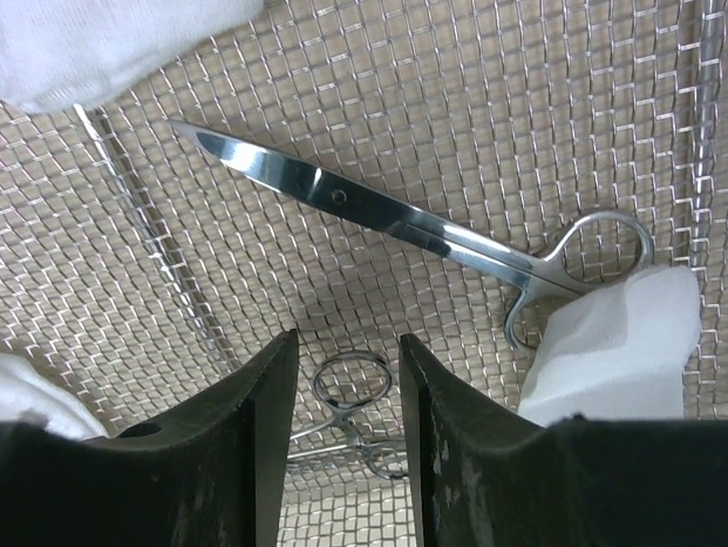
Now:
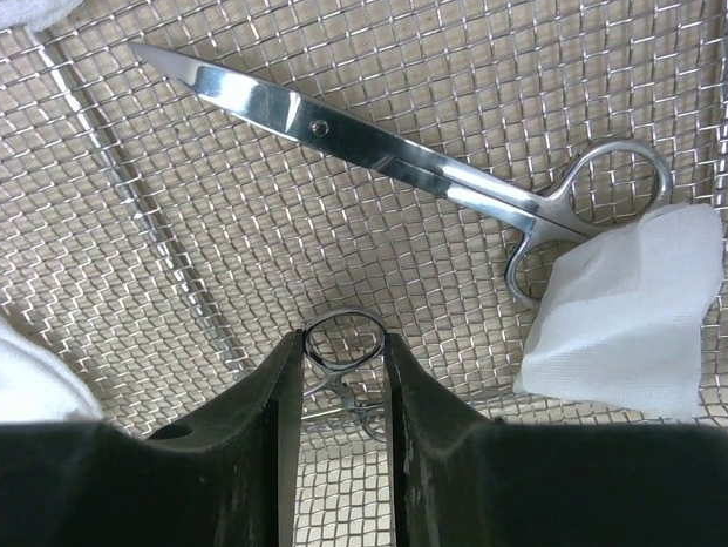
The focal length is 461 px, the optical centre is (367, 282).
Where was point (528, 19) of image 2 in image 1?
[524, 108]
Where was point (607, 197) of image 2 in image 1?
[596, 258]
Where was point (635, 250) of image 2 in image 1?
[622, 309]
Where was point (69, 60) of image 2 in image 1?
[112, 132]
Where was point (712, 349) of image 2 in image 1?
[694, 393]
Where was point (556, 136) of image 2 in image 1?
[549, 205]
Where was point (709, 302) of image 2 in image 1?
[690, 351]
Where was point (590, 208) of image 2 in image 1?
[580, 267]
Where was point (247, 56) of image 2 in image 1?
[275, 133]
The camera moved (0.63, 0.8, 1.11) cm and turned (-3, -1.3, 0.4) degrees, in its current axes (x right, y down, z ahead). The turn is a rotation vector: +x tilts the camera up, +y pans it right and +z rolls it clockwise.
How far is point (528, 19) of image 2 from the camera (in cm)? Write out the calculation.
Match in image 1: (524, 108)
Lens distortion: small
Without the rotation = (524, 108) rotated by (3, 1.3, -0.4) degrees = (538, 77)
Parallax in y = 77 - 19 = 58 px
Pixels from centre = 77 - 282 = -205 px
Depth = (focal length × move down - pixels from centre × move ahead) / parallax = (461 × 0.8 - (-205) × 1.11) / 58 = (368.8 - (-227.55)) / 58 = 596.35 / 58 = 10.3 cm
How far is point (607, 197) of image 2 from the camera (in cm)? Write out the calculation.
Match in image 1: (596, 258)
Lens distortion: small
Without the rotation = (596, 258) rotated by (3, 1.3, -0.4) degrees = (610, 232)
Parallax in y = 232 - 197 = 35 px
Pixels from centre = 232 - 282 = -50 px
Depth = (focal length × move down - pixels from centre × move ahead) / parallax = (461 × 0.8 - (-50) × 1.11) / 35 = (368.8 - (-55.5)) / 35 = 424.3 / 35 = 12.1 cm
